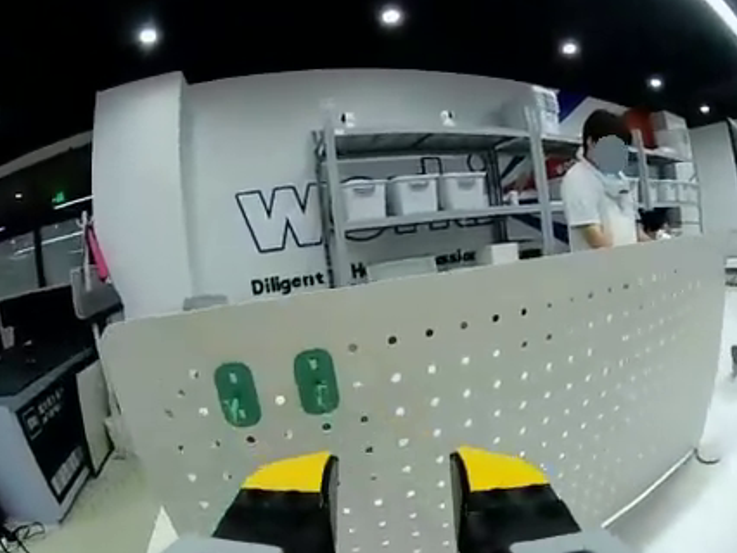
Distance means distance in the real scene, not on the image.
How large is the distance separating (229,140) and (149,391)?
263.8 cm

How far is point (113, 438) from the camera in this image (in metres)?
1.842

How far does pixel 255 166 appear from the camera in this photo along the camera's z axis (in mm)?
2491

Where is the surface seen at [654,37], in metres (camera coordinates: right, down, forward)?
(2.747, -2.386, 2.136)

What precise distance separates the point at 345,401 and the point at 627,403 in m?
0.302

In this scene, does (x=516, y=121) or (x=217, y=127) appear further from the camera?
(x=516, y=121)

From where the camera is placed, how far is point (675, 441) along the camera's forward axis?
0.346 metres

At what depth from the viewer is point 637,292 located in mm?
287

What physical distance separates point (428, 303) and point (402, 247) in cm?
251.3

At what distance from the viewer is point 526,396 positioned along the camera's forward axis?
10.32 inches

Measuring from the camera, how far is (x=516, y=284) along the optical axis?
0.823ft

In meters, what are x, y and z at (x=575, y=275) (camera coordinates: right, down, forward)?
(0.168, -0.001, 0.264)

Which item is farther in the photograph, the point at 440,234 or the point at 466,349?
the point at 440,234

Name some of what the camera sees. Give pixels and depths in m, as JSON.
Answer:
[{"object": "white board", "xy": [551, 379], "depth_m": 0.267}]

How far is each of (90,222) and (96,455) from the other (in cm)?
150.5

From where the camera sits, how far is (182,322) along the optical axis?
0.201 meters

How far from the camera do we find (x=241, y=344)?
0.211 meters

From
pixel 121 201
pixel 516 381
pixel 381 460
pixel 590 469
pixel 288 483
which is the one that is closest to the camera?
pixel 288 483
